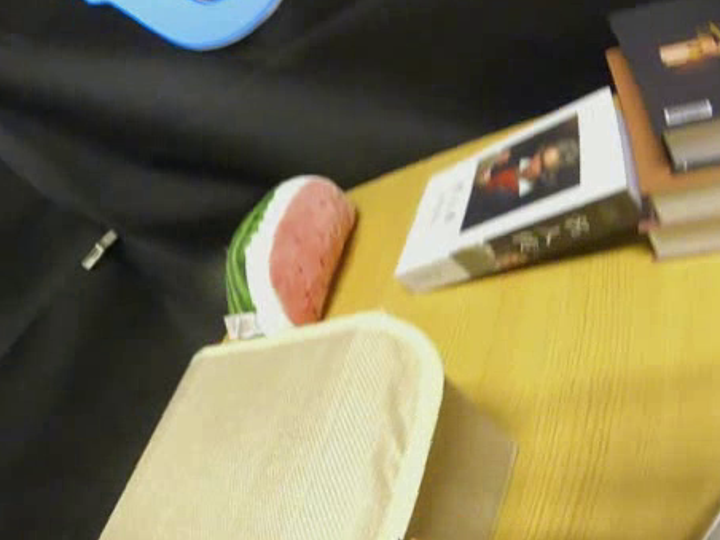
Checking: how far is the watermelon-slice cushion @ [293, 250] from the single book @ [521, 190], in centimetres? Roughly is fine. Leave out the unit. Answer: 29
The wooden table @ [669, 373] to point [682, 163], how far, in centimetres? Roughly is fine. Leave out the unit. Answer: 16
In this photo, does the single book @ [521, 190] lie less than 80 centimetres from the point the shot was taken from? Answer: yes
At what distance from the camera does the watermelon-slice cushion @ [293, 250] appear, in centimetres? Roughly is fine. Leave out the unit. Answer: 63
